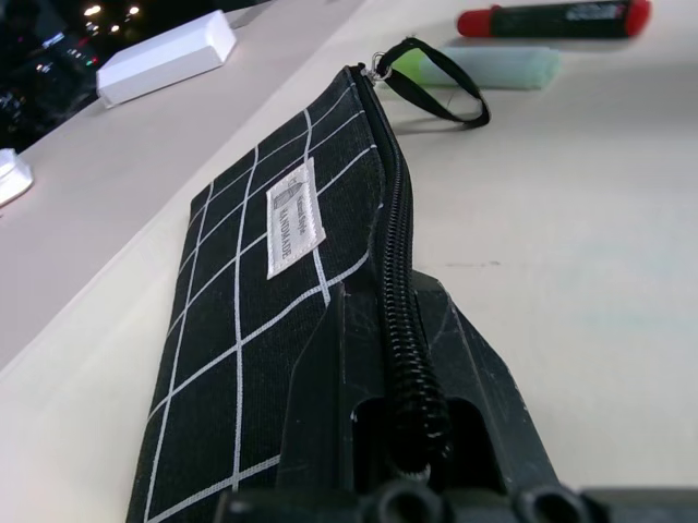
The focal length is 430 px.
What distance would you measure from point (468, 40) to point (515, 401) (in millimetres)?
336

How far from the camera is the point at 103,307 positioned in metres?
0.238

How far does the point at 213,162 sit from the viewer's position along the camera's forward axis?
0.330m

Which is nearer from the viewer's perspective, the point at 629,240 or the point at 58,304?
the point at 629,240

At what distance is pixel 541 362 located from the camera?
0.432ft

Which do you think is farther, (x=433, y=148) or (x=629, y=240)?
(x=433, y=148)

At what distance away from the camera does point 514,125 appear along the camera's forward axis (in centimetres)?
22.7

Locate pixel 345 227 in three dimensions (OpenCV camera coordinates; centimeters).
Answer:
(-0.1, -1.1, 13.3)

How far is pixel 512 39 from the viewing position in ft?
0.979

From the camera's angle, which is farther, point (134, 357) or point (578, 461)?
point (134, 357)

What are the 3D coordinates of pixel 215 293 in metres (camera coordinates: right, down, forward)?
(-0.053, 0.012, 0.172)

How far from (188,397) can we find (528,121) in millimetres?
208

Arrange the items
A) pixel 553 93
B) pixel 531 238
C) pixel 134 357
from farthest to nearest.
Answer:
pixel 553 93, pixel 134 357, pixel 531 238

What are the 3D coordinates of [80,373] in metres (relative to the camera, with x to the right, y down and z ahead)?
(-0.127, 0.052, 0.203)

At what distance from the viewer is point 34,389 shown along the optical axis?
0.206 meters

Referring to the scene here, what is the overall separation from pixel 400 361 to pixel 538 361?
86mm

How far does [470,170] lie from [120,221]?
0.805 ft

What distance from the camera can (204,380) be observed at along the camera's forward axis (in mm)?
144

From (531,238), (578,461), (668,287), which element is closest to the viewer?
(578,461)

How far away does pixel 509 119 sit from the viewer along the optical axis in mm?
232

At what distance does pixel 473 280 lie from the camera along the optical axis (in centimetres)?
16.3

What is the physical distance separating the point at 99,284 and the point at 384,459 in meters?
0.249

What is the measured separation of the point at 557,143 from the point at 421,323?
6.87 inches
